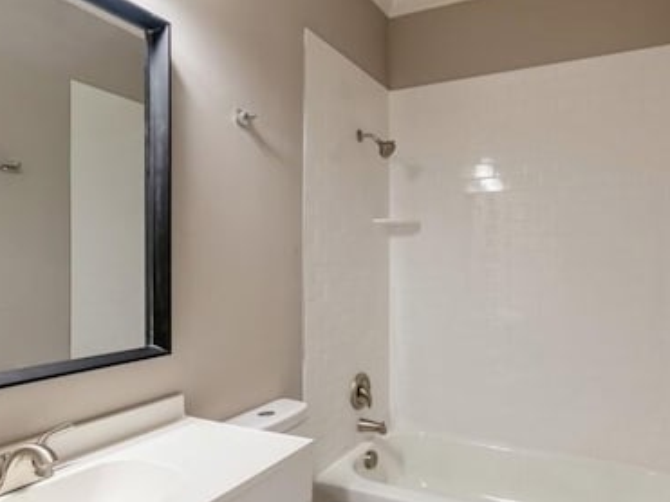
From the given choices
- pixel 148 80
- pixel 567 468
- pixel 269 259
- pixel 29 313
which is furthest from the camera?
pixel 567 468

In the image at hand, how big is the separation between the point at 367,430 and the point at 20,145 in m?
1.74

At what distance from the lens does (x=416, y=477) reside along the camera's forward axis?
231cm

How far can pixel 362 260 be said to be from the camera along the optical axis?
227 centimetres

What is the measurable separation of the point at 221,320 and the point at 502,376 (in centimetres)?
140

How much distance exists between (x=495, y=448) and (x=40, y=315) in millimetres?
1954

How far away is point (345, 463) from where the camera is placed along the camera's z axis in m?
2.00

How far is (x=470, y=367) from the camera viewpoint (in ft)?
7.49

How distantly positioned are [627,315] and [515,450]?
2.67 feet

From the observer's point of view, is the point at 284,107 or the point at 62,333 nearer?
the point at 62,333

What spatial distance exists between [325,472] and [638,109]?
2.01 metres

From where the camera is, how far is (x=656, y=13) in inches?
75.1

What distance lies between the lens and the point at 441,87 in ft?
7.88

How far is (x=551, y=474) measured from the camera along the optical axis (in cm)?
204

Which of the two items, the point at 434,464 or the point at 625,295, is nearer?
the point at 625,295

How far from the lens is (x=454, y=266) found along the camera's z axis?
7.66ft

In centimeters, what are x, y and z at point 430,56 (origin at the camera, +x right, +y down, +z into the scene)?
(50, -99, 243)

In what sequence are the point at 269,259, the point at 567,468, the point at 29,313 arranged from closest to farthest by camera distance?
the point at 29,313 → the point at 269,259 → the point at 567,468

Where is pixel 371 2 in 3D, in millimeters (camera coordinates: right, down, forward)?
(193, -1206, 2363)

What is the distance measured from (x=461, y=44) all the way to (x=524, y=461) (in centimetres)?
204

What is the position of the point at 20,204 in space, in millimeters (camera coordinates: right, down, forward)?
(-665, -95, 1108)

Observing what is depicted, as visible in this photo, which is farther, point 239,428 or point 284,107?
point 284,107

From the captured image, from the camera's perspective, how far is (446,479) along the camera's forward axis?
2271mm
